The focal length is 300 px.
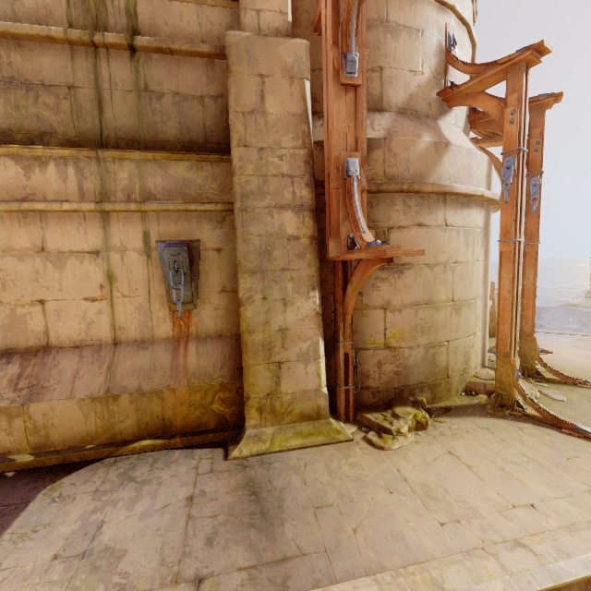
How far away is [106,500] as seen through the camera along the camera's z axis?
2.94 metres

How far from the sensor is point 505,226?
4.21 metres

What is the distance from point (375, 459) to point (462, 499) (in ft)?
2.95

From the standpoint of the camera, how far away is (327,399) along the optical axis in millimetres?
3955

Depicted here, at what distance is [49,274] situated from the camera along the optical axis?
3.77 metres

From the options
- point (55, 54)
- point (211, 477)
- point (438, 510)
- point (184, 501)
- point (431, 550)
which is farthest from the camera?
point (55, 54)

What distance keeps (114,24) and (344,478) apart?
620cm

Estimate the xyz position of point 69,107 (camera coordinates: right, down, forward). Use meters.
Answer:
(-2.91, -2.42, 3.81)

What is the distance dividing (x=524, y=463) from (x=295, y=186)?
4223 mm

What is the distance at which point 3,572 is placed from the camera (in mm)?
2262

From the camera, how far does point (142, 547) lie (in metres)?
2.44

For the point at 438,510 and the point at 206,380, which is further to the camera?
the point at 206,380

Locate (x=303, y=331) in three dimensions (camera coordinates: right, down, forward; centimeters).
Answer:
(10, 47, 391)

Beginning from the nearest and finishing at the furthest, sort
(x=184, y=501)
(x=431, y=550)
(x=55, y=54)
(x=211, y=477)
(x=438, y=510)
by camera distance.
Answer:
(x=431, y=550), (x=438, y=510), (x=184, y=501), (x=211, y=477), (x=55, y=54)

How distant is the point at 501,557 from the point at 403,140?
4.57 meters

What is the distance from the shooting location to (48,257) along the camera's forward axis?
12.3 ft

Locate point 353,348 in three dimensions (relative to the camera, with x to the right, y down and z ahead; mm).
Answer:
(823, 757, 4215)

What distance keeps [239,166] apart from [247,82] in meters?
1.10

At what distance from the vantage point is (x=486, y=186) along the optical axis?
16.6 ft

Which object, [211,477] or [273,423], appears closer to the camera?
[211,477]

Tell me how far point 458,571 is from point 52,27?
683 centimetres

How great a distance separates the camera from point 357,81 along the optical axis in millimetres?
3496

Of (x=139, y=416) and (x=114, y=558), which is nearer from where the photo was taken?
(x=114, y=558)
